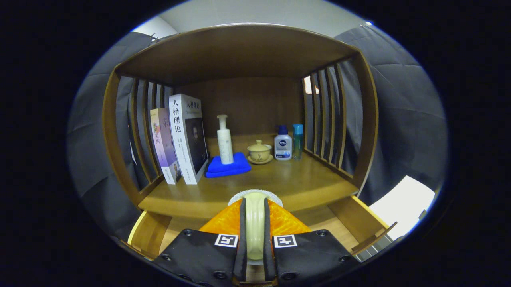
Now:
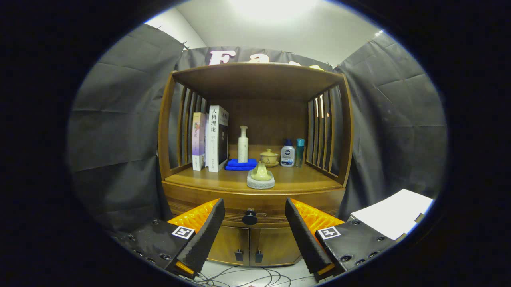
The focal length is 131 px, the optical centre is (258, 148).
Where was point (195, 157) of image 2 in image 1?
[164, 168]
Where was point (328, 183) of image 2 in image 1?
[341, 187]
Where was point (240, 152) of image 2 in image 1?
[222, 149]
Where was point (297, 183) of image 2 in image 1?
[305, 192]
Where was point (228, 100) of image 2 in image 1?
[199, 83]
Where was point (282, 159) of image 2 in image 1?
[277, 152]
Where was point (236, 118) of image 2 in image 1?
[212, 105]
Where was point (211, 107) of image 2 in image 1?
[171, 98]
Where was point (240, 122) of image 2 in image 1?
[216, 110]
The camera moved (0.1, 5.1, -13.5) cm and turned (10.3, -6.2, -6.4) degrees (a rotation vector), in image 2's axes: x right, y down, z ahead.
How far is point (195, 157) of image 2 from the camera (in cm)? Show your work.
Match in image 1: (164, 168)
Lens distortion: too large to triangulate
Depth ≈ 43.3 cm
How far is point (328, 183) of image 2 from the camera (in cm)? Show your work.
Match in image 1: (341, 187)
Lens distortion: too large to triangulate
Depth ≈ 33.6 cm
